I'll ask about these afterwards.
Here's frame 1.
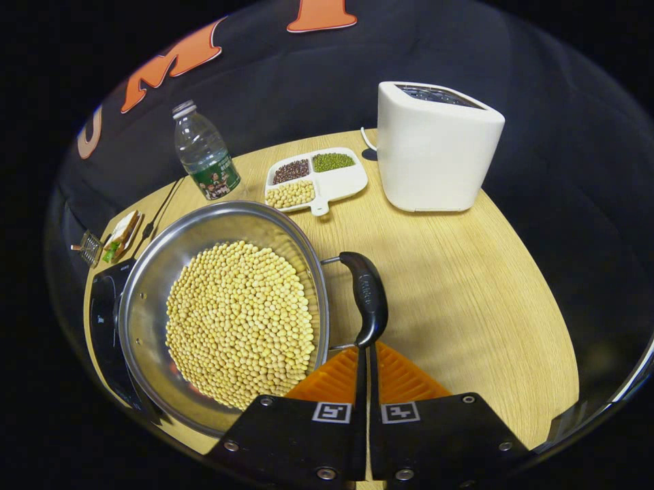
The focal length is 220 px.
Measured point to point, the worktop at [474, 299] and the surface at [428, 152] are 192mm apart.
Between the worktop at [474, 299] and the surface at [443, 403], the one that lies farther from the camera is the worktop at [474, 299].
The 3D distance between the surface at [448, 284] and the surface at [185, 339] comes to 322mm.
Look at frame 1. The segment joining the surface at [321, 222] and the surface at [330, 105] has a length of 400mm.
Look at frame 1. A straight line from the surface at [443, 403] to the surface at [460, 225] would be 276mm long.
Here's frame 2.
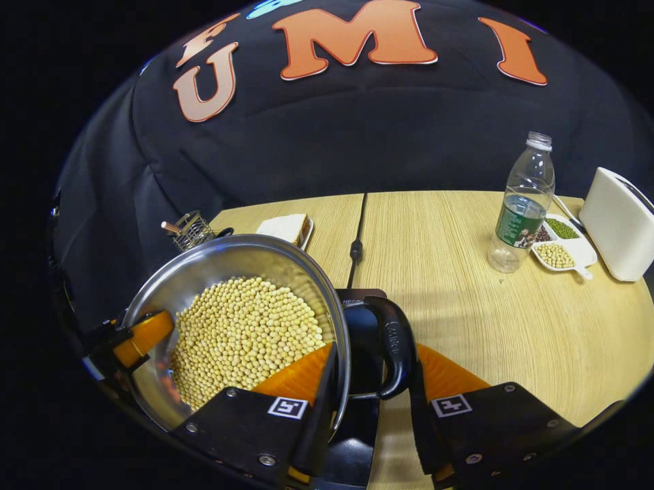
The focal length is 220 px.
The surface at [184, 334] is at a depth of 199mm.
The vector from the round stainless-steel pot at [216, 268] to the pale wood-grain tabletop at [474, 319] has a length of 341mm.
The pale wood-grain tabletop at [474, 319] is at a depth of 242mm.
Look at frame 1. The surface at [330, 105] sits 469mm from the camera.
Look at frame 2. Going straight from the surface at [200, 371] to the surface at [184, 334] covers 56mm.
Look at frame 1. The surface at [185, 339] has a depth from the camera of 211mm.
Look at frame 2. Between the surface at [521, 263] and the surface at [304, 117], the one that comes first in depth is the surface at [521, 263].
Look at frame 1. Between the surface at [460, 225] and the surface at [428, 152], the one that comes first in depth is the surface at [428, 152].
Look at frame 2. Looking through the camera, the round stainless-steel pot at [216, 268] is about 240mm away.
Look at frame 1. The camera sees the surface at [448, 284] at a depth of 220mm.
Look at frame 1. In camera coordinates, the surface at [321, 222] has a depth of 310mm.
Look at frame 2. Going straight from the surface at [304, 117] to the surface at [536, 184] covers 511mm.
